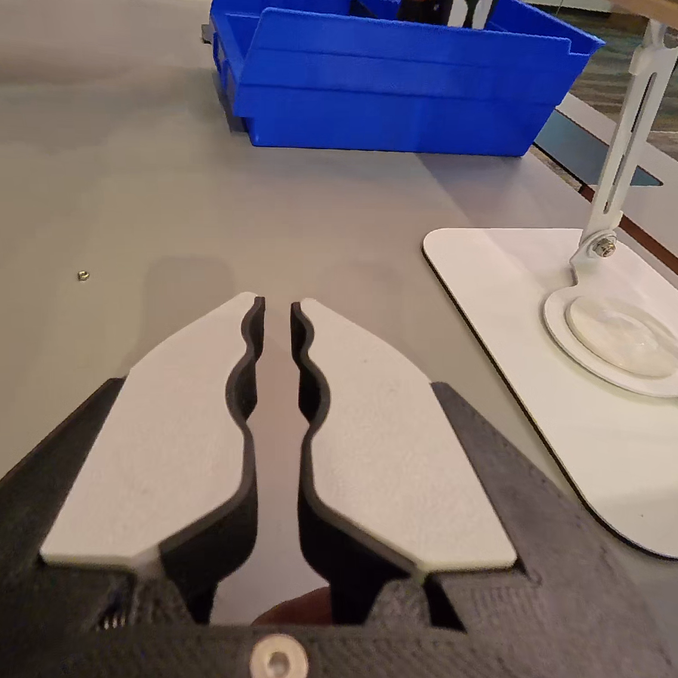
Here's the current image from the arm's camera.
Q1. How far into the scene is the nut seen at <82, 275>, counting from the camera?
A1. 246 mm

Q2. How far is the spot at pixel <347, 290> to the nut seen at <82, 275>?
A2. 151 mm

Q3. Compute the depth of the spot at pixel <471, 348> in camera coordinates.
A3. 277 mm

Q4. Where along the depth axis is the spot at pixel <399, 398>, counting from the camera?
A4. 94 mm

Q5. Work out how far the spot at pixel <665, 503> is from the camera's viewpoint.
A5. 229 mm

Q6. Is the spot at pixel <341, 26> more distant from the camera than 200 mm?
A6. yes

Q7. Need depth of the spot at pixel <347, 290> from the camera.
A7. 289 mm

